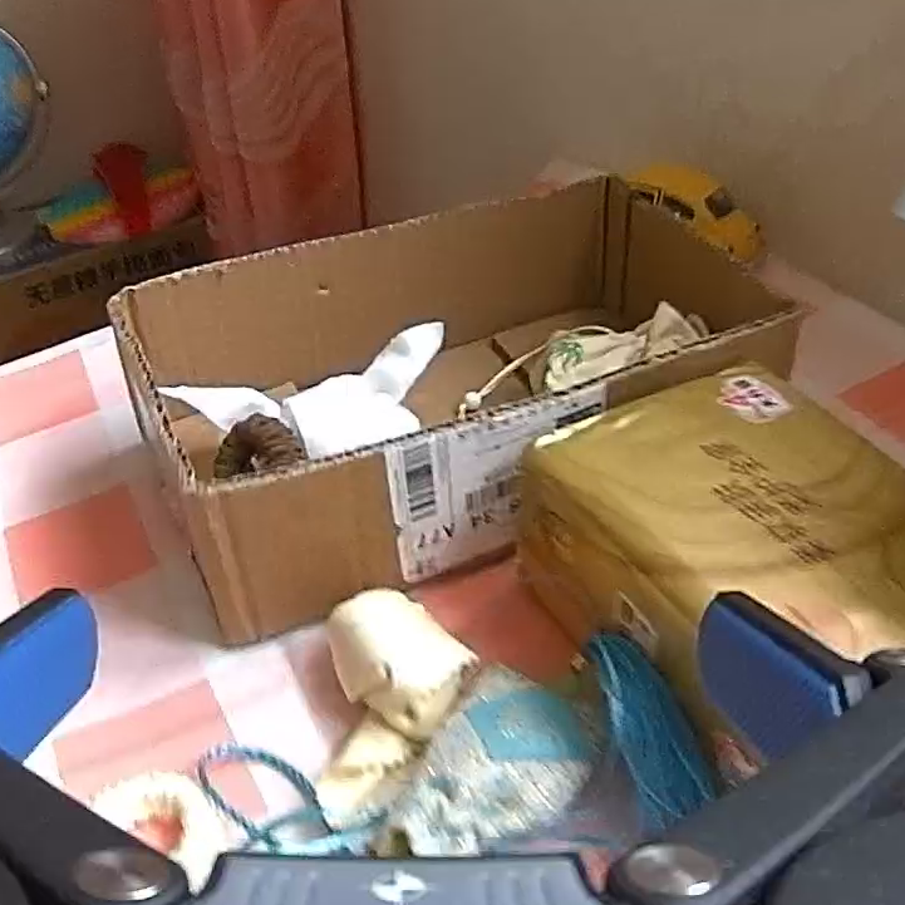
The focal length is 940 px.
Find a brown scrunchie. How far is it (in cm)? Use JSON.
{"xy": [259, 439], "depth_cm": 32.5}
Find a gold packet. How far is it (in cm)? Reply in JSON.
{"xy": [761, 502], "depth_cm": 24.2}
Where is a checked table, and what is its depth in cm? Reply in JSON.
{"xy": [70, 540], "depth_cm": 34.8}
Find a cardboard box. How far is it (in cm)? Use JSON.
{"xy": [309, 527], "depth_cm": 27.3}
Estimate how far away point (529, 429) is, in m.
0.287
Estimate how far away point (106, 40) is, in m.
1.149
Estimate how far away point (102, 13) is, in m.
1.130
